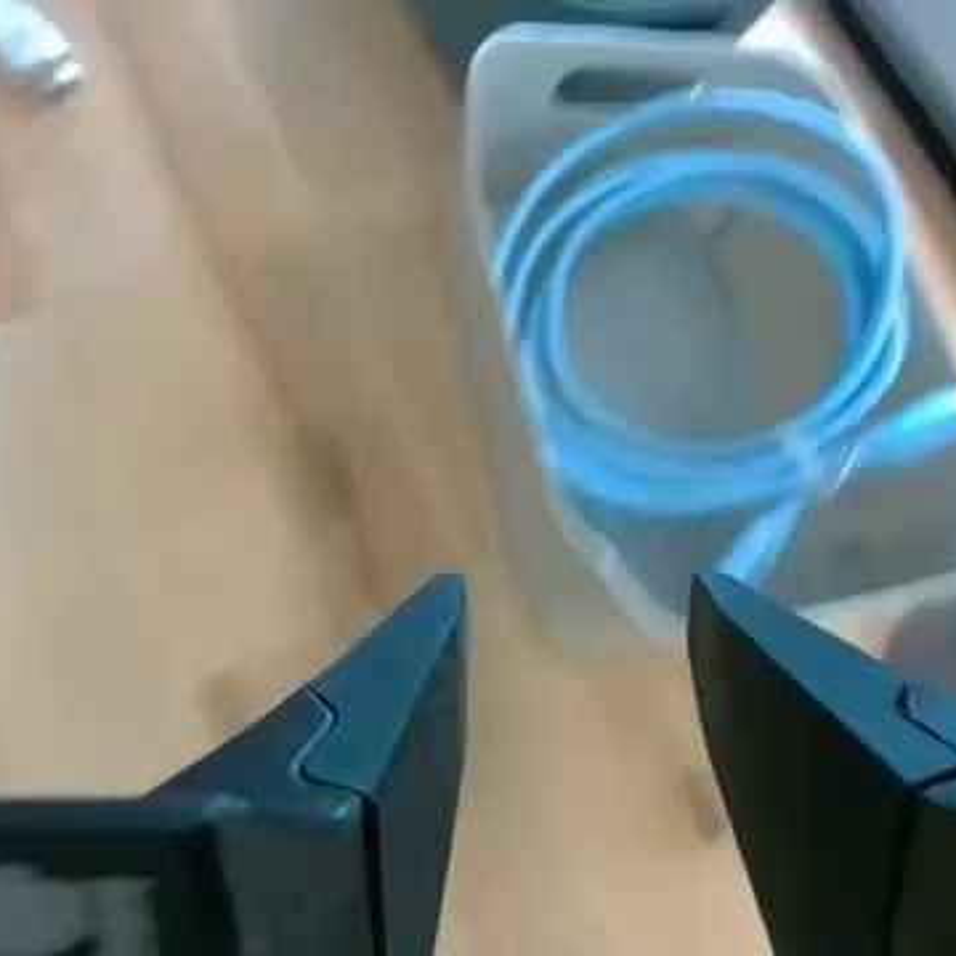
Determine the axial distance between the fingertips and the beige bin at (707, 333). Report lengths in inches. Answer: Approximately 9.9 in.
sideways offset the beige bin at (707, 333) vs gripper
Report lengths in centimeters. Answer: Best guess: 6.6 cm to the right.
